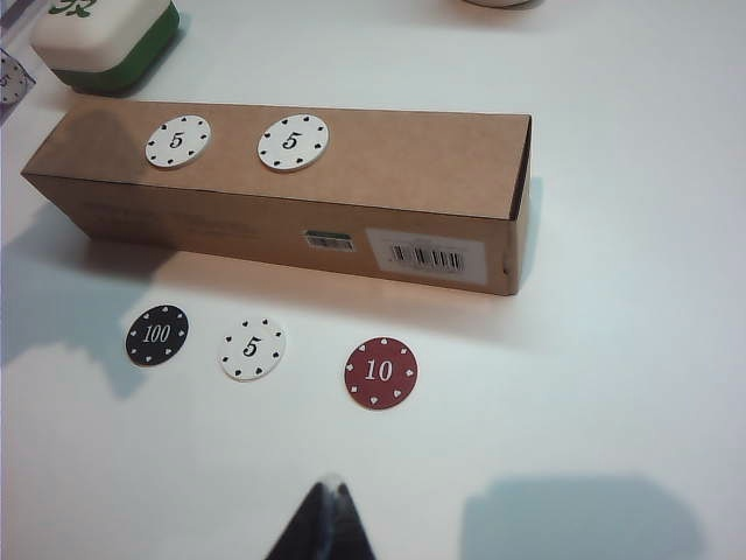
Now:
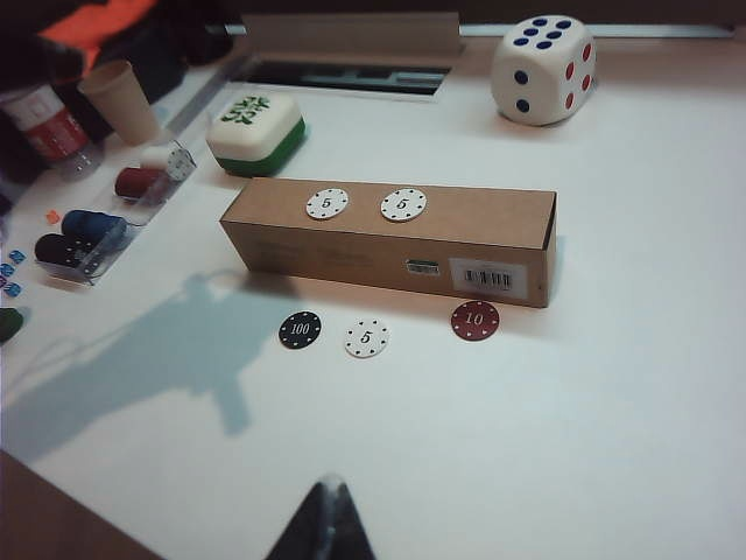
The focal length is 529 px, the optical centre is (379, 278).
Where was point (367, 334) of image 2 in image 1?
[253, 342]
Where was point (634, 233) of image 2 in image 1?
[642, 174]
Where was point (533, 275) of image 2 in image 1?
[495, 255]
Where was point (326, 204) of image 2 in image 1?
[177, 143]
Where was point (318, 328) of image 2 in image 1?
[184, 332]
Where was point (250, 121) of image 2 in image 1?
[86, 13]
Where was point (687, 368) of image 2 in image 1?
[727, 397]
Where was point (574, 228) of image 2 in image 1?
[554, 166]
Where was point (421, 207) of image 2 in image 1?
[320, 146]
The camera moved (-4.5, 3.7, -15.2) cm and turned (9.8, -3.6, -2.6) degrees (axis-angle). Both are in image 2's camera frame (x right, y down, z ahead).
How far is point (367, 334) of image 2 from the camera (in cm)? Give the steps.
Match in image 1: (253, 342)
Lens distortion: small
Corrected for the turn = (253, 342) rotated by (-9.8, 3.6, 2.6) degrees = (279, 430)
Disparity in y = 430 − 334 = 96 px
Pixels from centre = 430 − 278 = 152 px
Depth = (focal length × move down − pixels from centre × move ahead) / disparity = (529 × 3.7 − 152 × (-15.2)) / 96 = (1957.3 − (-2310.4)) / 96 = 4267.7 / 96 = 44.5 cm
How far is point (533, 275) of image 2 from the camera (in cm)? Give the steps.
Match in image 1: (495, 255)
Lens distortion: small
Corrected for the turn = (495, 255) rotated by (-9.8, 3.6, 2.6) degrees = (530, 352)
Disparity in y = 352 − 275 = 77 px
Pixels from centre = 352 − 278 = 74 px
Depth = (focal length × move down − pixels from centre × move ahead) / disparity = (529 × 3.7 − 74 × (-15.2)) / 77 = (1957.3 − (-1124.8)) / 77 = 3082.1 / 77 = 40.0 cm
